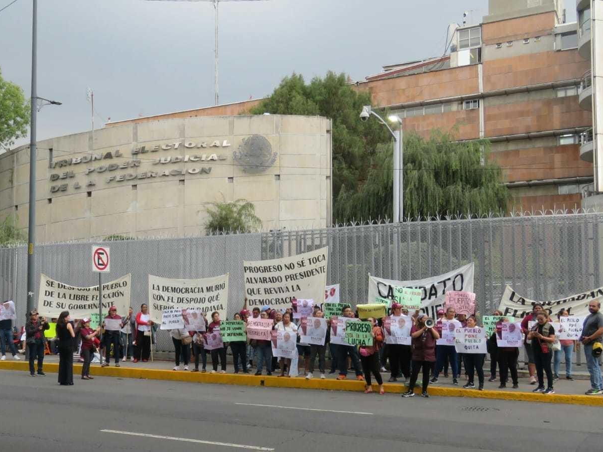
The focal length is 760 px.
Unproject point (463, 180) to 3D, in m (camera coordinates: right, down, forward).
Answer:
(8.28, -2.33, 38.73)

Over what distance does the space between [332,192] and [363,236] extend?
2552 centimetres

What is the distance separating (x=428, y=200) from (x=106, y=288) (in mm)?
19879

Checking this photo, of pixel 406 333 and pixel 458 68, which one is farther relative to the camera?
pixel 458 68

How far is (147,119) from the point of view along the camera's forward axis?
73129mm

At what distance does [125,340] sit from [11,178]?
30.0 m

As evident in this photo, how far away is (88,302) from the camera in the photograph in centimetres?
2217

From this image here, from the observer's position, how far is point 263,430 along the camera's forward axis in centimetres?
1075

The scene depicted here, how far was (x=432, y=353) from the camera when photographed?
14185mm

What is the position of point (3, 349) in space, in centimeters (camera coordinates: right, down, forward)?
(-882, 366, 2237)

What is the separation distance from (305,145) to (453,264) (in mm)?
24702

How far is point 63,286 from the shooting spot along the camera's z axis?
887 inches

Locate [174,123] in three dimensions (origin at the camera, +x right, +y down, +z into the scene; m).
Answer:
(-7.06, -5.72, 42.19)

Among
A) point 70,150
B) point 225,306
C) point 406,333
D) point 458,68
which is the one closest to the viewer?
point 406,333

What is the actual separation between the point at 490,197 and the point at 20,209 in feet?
92.7

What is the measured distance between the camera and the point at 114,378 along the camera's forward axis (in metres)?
18.9

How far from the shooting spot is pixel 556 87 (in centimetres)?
5403

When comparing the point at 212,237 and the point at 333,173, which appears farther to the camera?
the point at 333,173

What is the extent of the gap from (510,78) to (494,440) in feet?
163

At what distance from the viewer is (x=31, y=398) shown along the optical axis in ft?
46.9

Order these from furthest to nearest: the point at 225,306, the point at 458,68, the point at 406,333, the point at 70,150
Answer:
the point at 458,68 > the point at 70,150 > the point at 225,306 > the point at 406,333

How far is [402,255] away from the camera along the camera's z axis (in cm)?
1813

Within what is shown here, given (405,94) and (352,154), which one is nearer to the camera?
(352,154)
